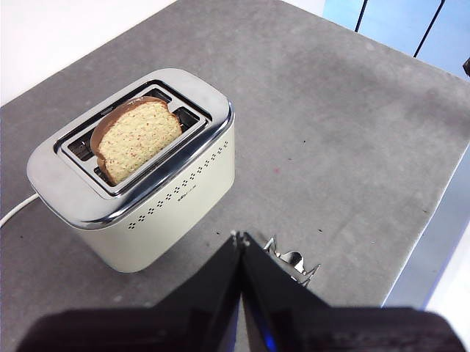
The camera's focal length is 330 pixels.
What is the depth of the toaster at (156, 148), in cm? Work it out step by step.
True size: about 24.9 cm
Opposite edges: (70, 226), (220, 92)
Size in pixels = sqrt((220 - 70)^2 + (226 - 92)^2) = 201 px
Distance from the camera = focal length * true size / size in pixels = 330 * 24.9 / 201 = 40.9 cm
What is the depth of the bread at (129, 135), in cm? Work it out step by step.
True size: about 10.1 cm
Opposite edges: (97, 161), (167, 106)
Size in pixels = sqrt((167 - 97)^2 + (161 - 106)^2) = 89 px
Distance from the camera = focal length * true size / size in pixels = 330 * 10.1 / 89 = 37.4 cm
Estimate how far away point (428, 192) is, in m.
0.58
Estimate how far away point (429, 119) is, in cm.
67.3
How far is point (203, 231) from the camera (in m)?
0.54
